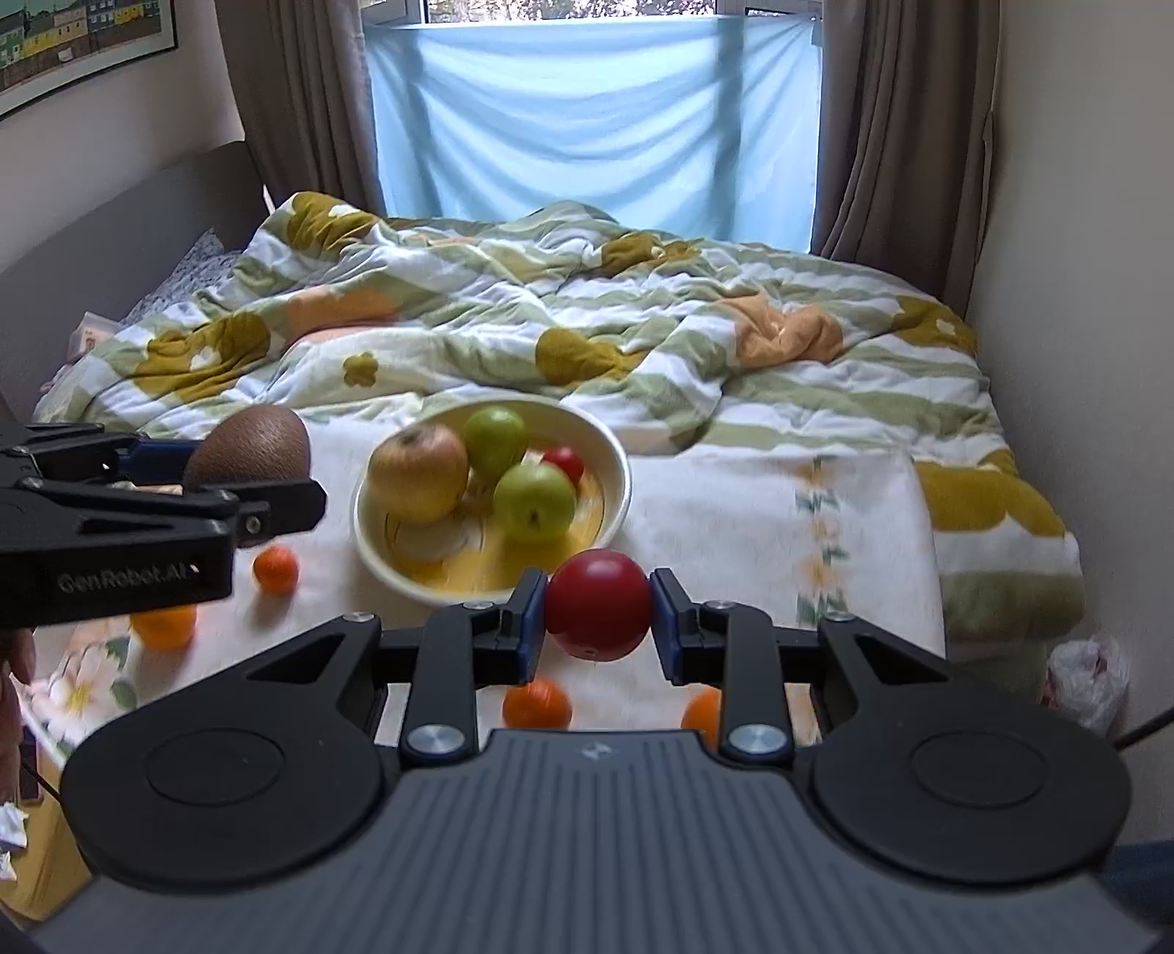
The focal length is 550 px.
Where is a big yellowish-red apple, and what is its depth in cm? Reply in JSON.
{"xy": [419, 474], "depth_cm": 34.1}
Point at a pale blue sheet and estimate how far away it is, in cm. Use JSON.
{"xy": [595, 125], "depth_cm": 131.7}
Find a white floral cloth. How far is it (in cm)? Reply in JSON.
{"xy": [771, 529], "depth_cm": 37.2}
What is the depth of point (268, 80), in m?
1.138
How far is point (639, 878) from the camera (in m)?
0.037
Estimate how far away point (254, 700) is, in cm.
5.7
